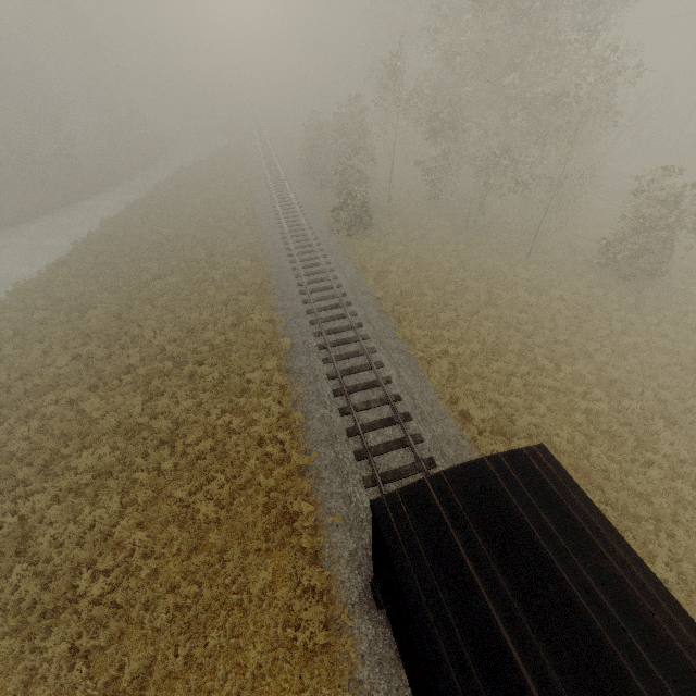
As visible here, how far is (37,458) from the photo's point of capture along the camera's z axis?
42.1ft

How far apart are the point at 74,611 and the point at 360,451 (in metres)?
9.06

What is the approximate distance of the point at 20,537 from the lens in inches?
430

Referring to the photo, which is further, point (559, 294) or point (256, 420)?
point (559, 294)

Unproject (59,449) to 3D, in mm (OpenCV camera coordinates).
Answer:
(-11065, 3897, 13336)

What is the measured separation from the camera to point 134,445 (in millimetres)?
13531

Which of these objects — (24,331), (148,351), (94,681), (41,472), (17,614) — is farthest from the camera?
(24,331)

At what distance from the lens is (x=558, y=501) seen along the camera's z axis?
222 inches

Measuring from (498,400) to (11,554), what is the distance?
659 inches

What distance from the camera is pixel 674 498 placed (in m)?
10.4

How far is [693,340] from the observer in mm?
15953

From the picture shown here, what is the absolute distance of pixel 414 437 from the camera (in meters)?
12.3

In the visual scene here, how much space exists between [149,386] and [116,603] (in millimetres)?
7976

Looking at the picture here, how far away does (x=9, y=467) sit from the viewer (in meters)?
12.5

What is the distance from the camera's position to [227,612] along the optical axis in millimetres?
9359

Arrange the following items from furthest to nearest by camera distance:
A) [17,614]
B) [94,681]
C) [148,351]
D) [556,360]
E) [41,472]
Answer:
[148,351] → [556,360] → [41,472] → [17,614] → [94,681]

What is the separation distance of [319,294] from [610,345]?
14498mm

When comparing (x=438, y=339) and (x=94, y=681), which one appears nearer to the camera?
(x=94, y=681)

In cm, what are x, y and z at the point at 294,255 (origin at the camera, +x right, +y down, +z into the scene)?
(-361, -624, 2336)

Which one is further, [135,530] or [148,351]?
[148,351]
